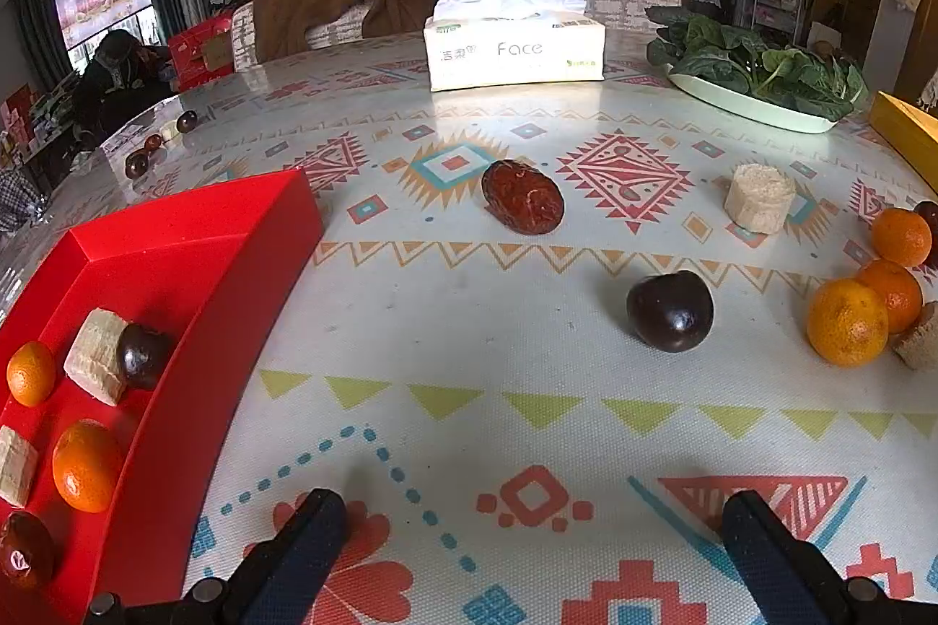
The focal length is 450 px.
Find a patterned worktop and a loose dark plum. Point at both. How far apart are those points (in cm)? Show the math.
Patterned worktop: pixel (538, 398), depth ≈ 13.8 cm
Loose dark plum: pixel (669, 311), depth ≈ 13.2 cm
Difference in the image plane ≈ 4.8 cm
Depth difference = 13.8 - 13.2 = 0.6 cm
Distance = √(difference in the image plane² + depth difference²) = √(4.8² + 0.6²) = 4.8 cm
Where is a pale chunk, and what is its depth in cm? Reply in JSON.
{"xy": [760, 197], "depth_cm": 17.6}
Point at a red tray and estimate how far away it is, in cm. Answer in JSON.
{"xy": [199, 282], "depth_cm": 17.0}
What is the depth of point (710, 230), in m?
0.191
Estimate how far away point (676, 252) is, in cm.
18.0
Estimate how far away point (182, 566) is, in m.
0.095
